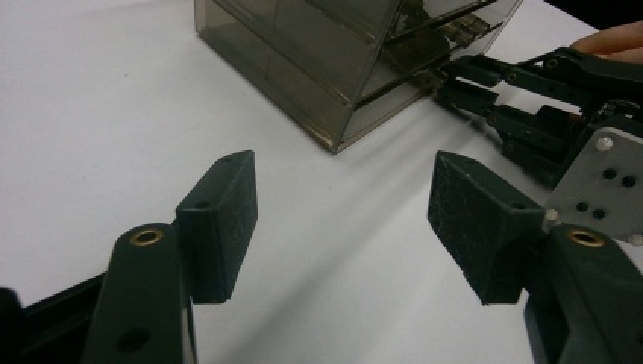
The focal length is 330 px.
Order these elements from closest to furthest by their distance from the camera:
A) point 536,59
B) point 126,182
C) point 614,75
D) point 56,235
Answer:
point 56,235 → point 126,182 → point 614,75 → point 536,59

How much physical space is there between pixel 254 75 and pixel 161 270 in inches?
6.57

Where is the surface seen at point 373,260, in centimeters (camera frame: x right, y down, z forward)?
(2.5, 3.7, 15.9)

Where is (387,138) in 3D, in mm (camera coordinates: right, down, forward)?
(43, -28, 214)

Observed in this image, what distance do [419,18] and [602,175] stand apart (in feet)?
0.366

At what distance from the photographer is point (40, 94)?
0.166 m

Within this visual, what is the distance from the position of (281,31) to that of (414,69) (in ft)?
0.262

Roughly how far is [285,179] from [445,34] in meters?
0.127

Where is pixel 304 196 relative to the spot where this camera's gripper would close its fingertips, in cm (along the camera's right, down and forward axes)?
(-1.4, 1.2, 6.3)

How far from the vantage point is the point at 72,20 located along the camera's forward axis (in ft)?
0.672

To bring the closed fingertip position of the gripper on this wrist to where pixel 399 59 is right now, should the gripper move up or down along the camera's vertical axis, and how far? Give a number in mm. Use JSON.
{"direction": "up", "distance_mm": 57}

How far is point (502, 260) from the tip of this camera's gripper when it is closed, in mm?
54

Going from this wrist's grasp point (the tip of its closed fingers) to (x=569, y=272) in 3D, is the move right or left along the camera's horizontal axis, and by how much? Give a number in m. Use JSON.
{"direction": "right", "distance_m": 0.039}

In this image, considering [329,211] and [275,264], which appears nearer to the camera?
[275,264]

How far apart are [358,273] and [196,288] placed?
0.091m

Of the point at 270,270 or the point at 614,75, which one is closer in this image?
the point at 270,270

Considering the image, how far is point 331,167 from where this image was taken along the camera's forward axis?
18.7cm

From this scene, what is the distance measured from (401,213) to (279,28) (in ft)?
0.386

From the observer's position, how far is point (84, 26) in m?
0.205

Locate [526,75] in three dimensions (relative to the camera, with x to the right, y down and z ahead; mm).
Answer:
(125, -65, 199)

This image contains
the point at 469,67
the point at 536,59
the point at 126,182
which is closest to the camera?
the point at 126,182

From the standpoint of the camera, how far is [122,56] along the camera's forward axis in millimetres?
197

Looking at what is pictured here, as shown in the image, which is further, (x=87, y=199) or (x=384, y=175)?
(x=384, y=175)

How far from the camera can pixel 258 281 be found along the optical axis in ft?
0.455

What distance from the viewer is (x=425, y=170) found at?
0.676 ft

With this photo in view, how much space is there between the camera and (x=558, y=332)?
0.202ft

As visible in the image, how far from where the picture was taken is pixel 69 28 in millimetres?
200
